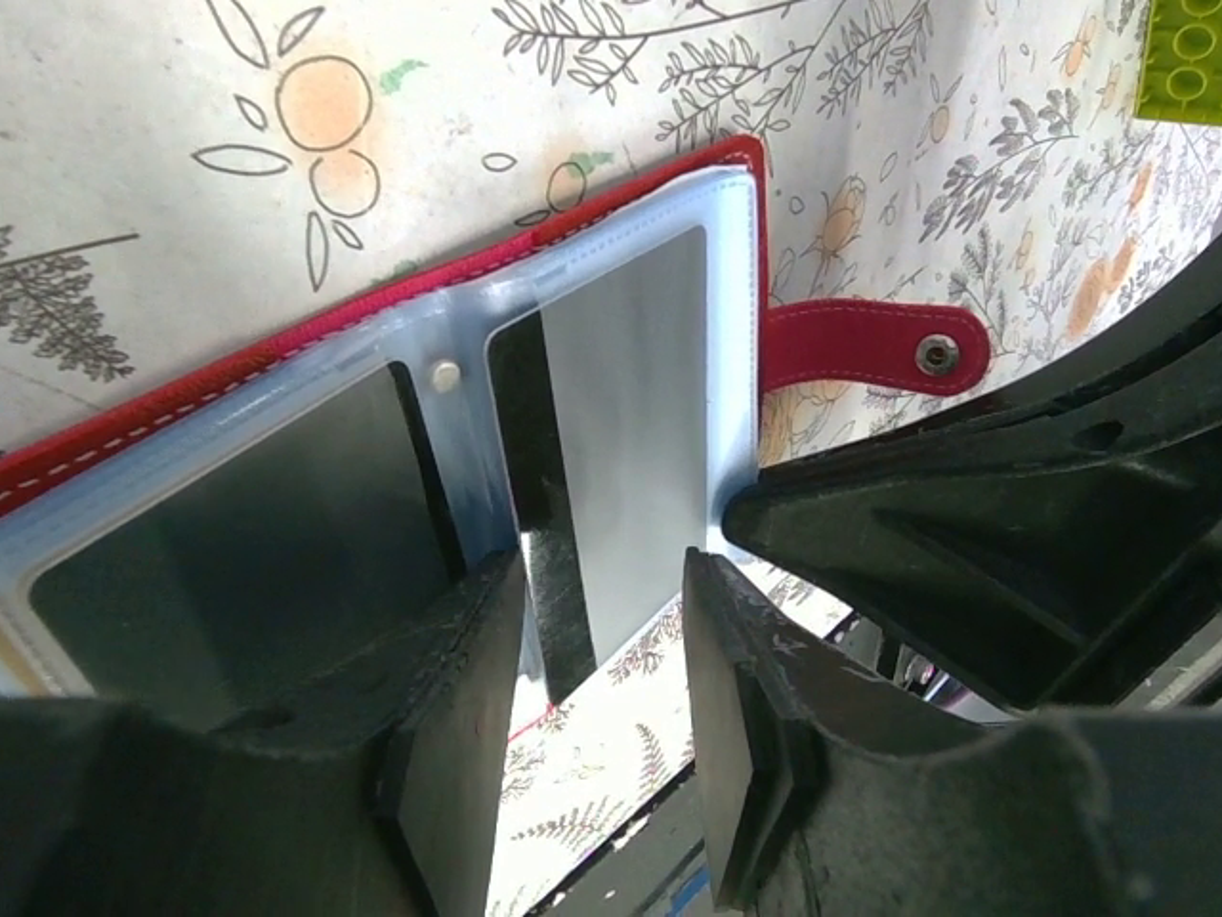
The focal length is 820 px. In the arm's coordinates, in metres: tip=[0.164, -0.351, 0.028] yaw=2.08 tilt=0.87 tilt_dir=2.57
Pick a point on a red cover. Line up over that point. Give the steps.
Red cover: pixel (842, 339)
Where the gripper would land: (567, 547)
Error right in the image ≈ 0.076 m
Error up in the image ≈ 0.024 m
Image right, in the arm's axes = (cos(yaw), sin(yaw)) = (cos(2.08), sin(2.08)) = (-0.487, 0.873)
Image up, in the arm's axes = (-sin(yaw), cos(yaw)) = (-0.873, -0.487)
Move = error right * image right + error up * image up = 0.076 * (-0.487, 0.873) + 0.024 * (-0.873, -0.487) = (-0.058, 0.055) m
Target = tip + move = (0.164, -0.351) + (-0.058, 0.055) = (0.106, -0.296) m
Distance to move = sqrt((-0.058)^2 + 0.055^2) = 0.080 m
Lined up to begin with (within 0.02 m)? 0.080 >= 0.02, so no
